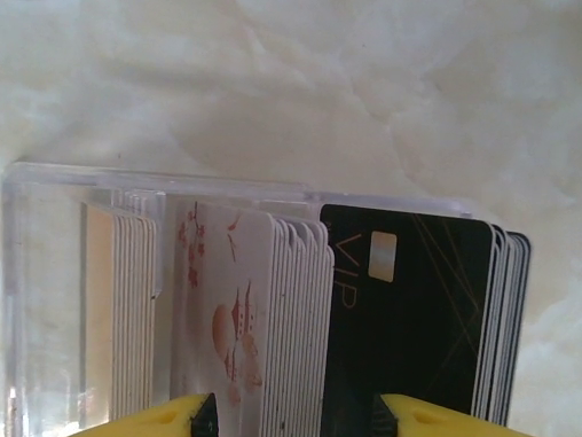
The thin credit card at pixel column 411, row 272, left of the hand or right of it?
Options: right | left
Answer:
right
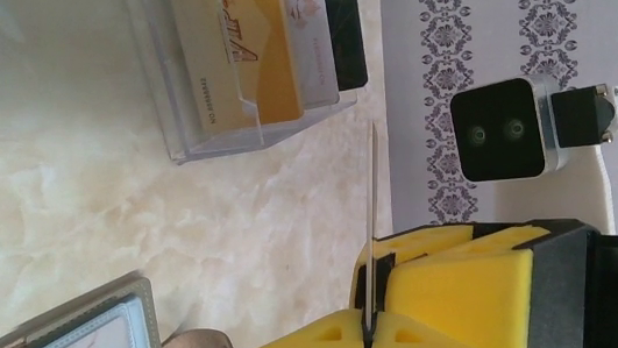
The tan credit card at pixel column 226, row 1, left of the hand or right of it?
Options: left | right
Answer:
left
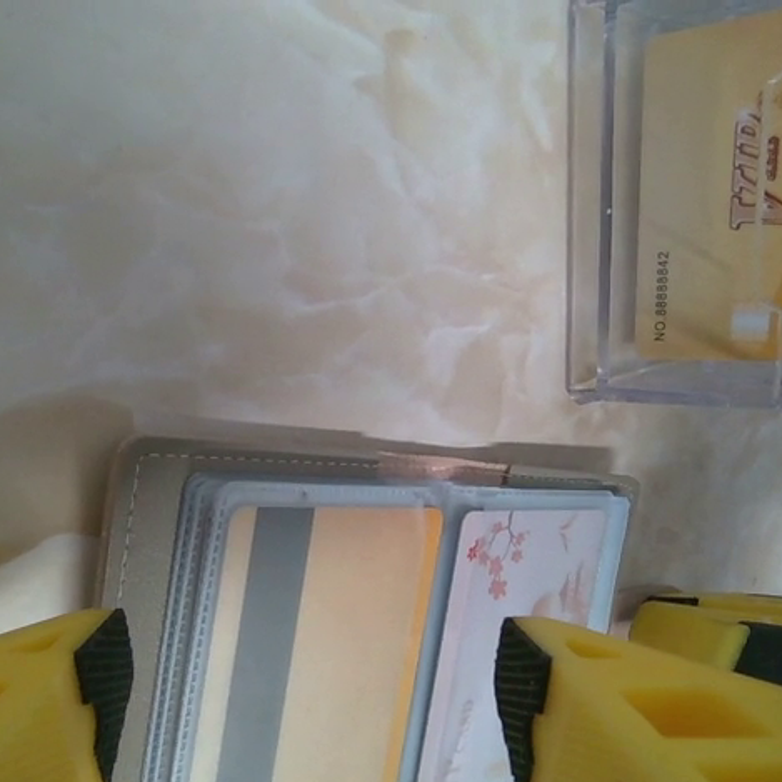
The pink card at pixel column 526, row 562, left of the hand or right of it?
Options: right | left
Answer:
right
